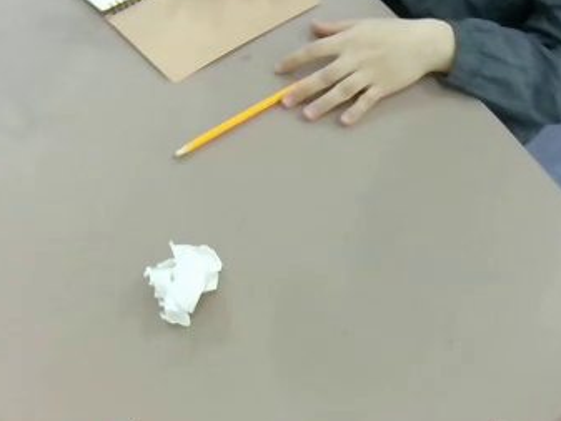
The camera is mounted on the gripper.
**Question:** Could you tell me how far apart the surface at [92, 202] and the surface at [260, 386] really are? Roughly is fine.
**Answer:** 22 centimeters

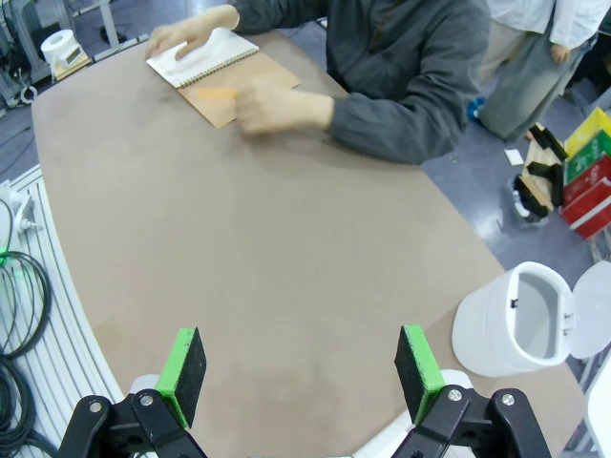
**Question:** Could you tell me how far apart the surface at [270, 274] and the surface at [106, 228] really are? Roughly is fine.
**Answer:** 27 centimeters

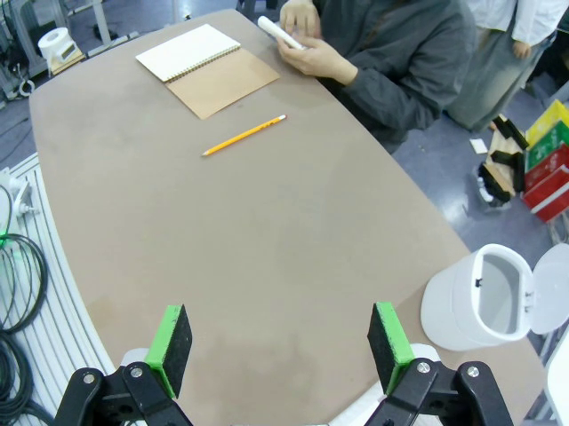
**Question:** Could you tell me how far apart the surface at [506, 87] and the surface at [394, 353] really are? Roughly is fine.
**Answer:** 206 centimeters

